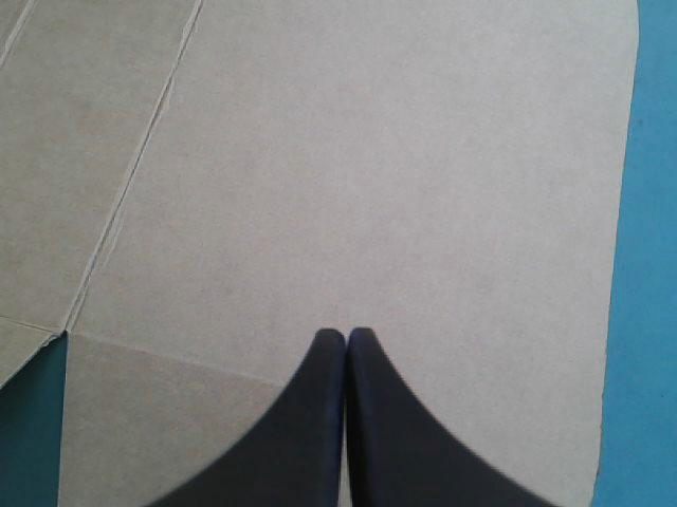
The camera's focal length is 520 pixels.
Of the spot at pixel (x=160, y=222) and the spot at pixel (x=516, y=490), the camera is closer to the spot at pixel (x=516, y=490).
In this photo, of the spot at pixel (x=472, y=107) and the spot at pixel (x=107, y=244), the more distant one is the spot at pixel (x=472, y=107).
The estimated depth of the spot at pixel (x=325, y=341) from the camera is 11 cm.
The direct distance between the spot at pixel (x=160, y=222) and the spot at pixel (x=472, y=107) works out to 20 cm.
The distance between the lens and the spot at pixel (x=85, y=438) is 26 cm.
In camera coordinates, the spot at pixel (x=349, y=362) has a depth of 10 cm.
